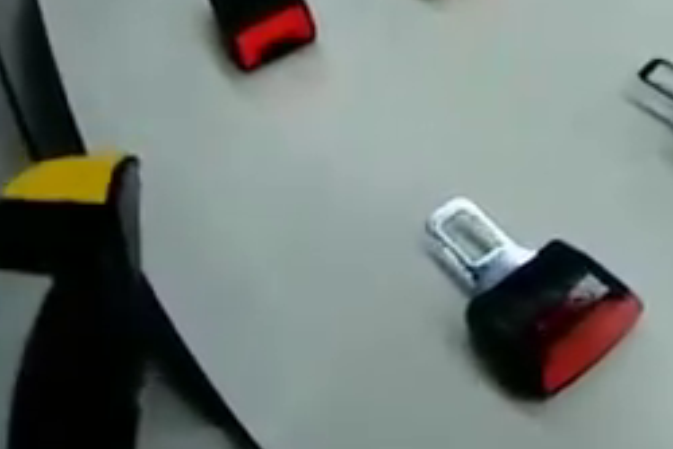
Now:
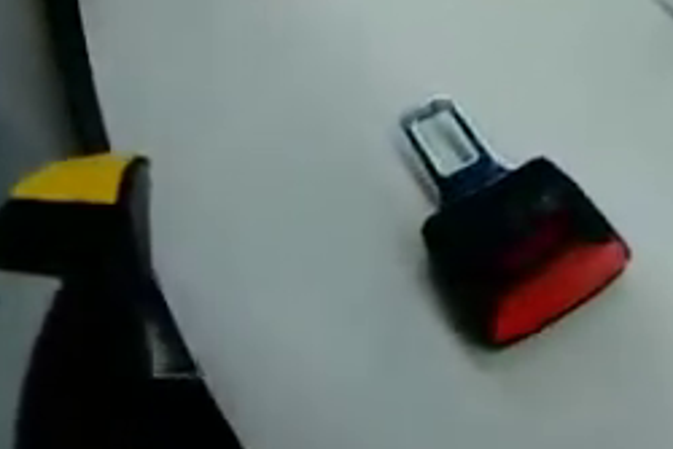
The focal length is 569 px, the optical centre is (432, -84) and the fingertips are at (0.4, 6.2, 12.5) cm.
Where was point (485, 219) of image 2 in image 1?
[519, 292]
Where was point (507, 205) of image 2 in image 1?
[536, 279]
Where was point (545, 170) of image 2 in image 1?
[560, 249]
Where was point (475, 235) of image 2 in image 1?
[510, 308]
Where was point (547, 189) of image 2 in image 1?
[566, 263]
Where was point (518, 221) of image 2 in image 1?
[548, 290]
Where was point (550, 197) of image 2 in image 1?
[570, 268]
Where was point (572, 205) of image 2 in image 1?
[590, 273]
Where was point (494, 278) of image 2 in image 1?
[534, 340]
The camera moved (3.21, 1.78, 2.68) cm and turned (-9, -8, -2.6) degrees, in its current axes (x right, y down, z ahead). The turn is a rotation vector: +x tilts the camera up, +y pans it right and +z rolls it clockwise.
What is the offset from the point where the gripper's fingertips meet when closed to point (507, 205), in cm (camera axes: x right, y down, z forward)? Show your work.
Match in image 1: (536, 279)
Lens distortion: too large to triangulate
Depth ~ 14.5 cm
Right of the camera ~ 2.1 cm
Down from the camera ~ 8.2 cm
Offset = (right, down, depth) - fingertips = (2.1, 8.2, 14.5) - (0.4, 6.2, 12.5) = (1.7, 2.0, 2.0) cm
Is that point where the fingertips would close? no
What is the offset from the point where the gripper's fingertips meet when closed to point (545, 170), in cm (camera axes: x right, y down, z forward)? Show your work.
Match in image 1: (560, 249)
Lens distortion: too large to triangulate
Depth ~ 15.3 cm
Right of the camera ~ 3.3 cm
Down from the camera ~ 7.5 cm
Offset = (right, down, depth) - fingertips = (3.3, 7.5, 15.3) - (0.4, 6.2, 12.5) = (2.9, 1.3, 2.8) cm
Is that point where the fingertips would close? no
